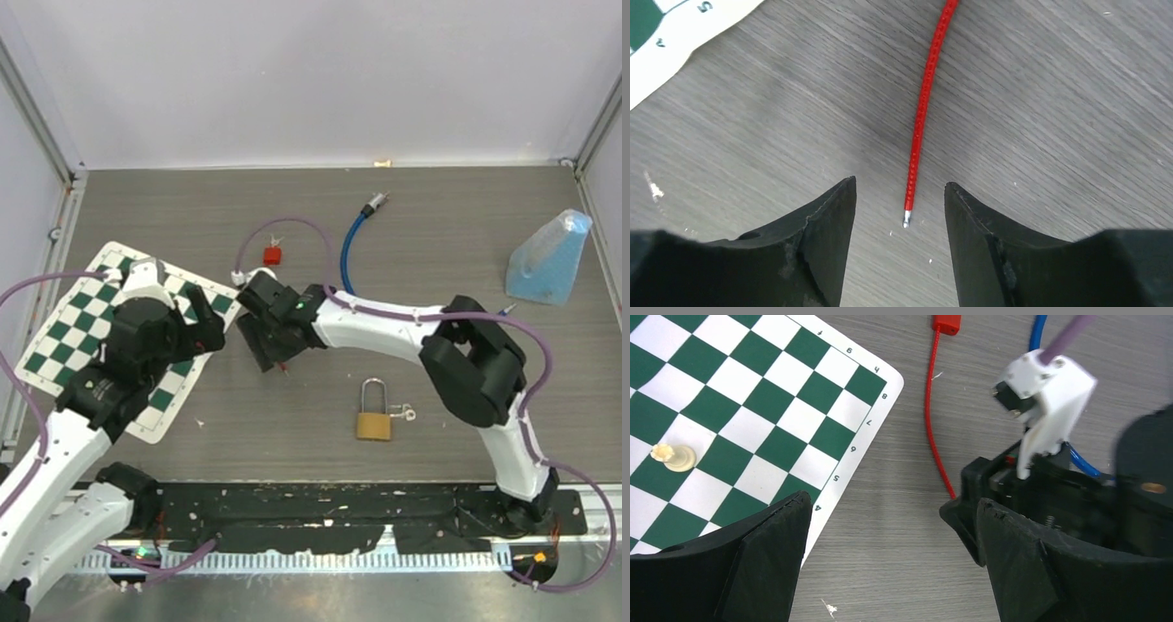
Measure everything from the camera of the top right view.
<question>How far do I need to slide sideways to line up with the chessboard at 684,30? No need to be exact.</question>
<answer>About 12 centimetres to the left.</answer>
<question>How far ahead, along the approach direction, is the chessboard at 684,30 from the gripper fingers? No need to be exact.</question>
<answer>6 centimetres or so.</answer>
